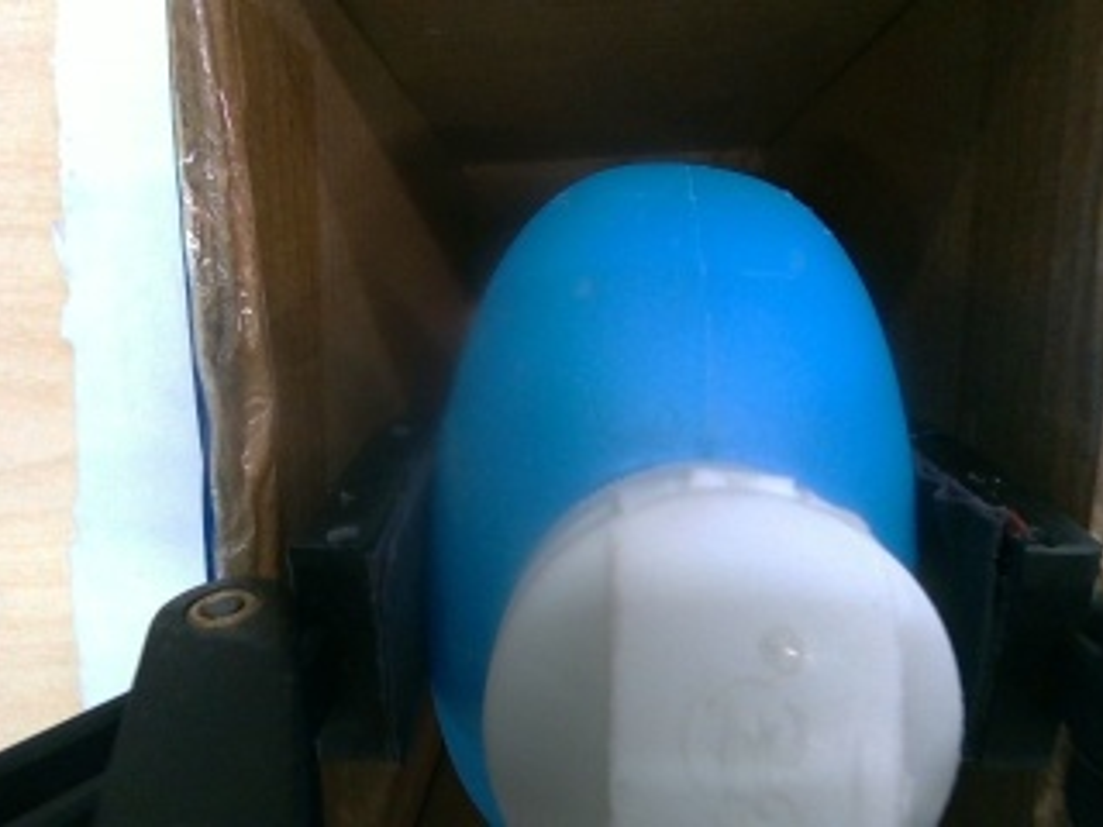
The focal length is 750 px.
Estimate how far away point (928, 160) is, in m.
0.117
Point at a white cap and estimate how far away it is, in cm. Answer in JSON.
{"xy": [722, 683], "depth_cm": 5.5}
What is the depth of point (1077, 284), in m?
0.083
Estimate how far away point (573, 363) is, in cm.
7.2
